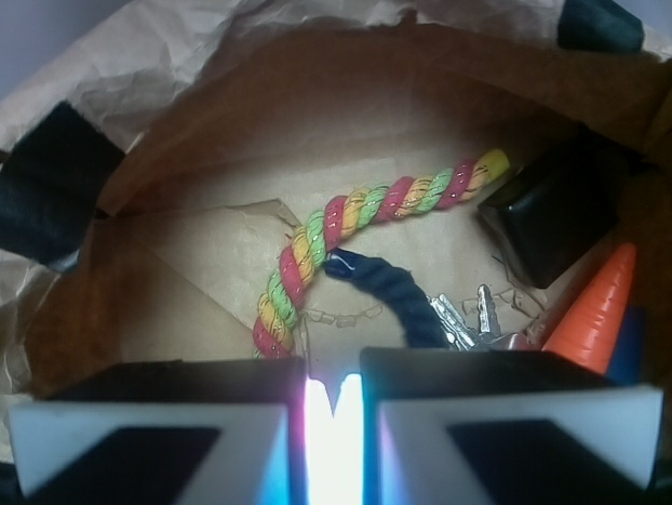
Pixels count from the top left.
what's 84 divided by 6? 14
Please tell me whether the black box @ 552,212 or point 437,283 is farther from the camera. Point 437,283.
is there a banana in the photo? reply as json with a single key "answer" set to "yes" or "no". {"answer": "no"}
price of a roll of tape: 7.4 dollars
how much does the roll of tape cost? 7.4 dollars
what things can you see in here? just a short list multicoloured rope, navy rope, black box, orange cone, silver keys, brown paper
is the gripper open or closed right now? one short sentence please the gripper looks nearly closed, with just a small gap between its fingers.
